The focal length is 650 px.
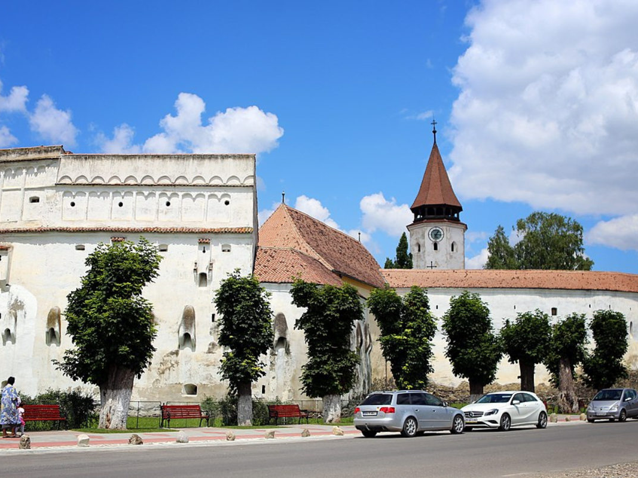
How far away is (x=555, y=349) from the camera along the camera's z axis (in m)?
43.3

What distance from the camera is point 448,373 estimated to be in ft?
177

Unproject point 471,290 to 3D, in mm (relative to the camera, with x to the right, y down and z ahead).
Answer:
(12996, 4361, 55630)

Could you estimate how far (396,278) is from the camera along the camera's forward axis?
5936cm

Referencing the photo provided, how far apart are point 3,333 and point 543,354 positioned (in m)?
33.6

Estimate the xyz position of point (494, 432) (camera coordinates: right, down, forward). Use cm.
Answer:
(661, 730, 2455)

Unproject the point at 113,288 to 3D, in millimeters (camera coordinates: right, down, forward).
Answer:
(-8580, 2058, 26989)

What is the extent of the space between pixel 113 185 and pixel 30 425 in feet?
60.1

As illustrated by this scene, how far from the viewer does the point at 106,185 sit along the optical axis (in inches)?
1537

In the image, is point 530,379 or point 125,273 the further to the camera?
point 530,379

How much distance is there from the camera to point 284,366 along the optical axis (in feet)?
125

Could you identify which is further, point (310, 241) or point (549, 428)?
point (310, 241)

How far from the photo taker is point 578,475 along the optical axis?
40.8 ft

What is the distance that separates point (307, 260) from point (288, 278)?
3779 mm

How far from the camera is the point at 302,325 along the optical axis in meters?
33.4

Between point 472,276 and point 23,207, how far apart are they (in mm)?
36283

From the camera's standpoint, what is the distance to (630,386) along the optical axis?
53999mm

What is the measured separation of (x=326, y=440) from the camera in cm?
2190

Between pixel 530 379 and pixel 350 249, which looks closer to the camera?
pixel 530 379

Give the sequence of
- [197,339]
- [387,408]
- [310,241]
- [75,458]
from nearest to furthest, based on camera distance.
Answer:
[75,458]
[387,408]
[197,339]
[310,241]

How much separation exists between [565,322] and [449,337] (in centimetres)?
845

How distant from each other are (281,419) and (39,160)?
71.7 ft

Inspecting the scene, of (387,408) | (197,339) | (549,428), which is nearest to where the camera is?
(387,408)
